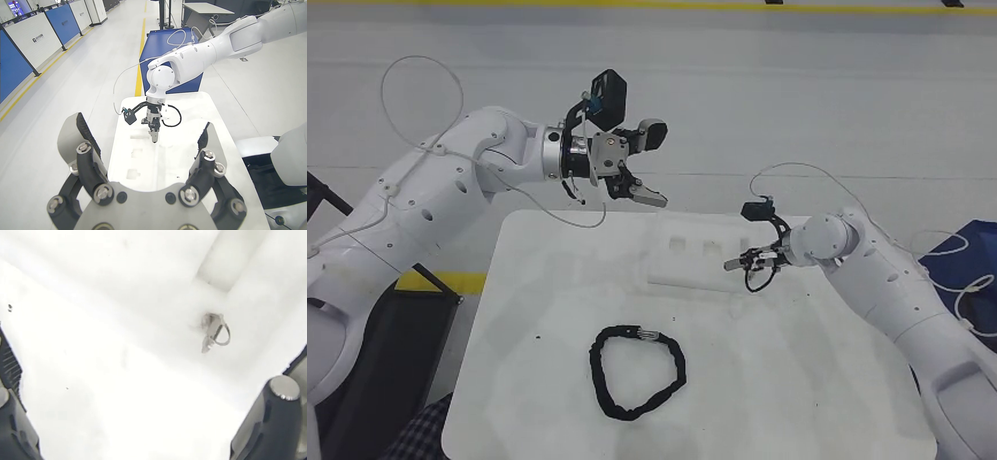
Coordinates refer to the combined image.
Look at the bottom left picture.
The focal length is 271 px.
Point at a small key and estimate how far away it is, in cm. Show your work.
Pixel: (213, 330)
Edges: (216, 313), (216, 345)
Size in pixels = 345 - 313 = 32 px
Physical size ≈ 2.0 cm
Distance = focal length * physical size / size in pixels = 271 * 2.0 / 32 = 16.9 cm
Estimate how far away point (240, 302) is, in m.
0.162
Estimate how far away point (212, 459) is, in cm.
25.6
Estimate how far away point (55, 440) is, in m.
0.343
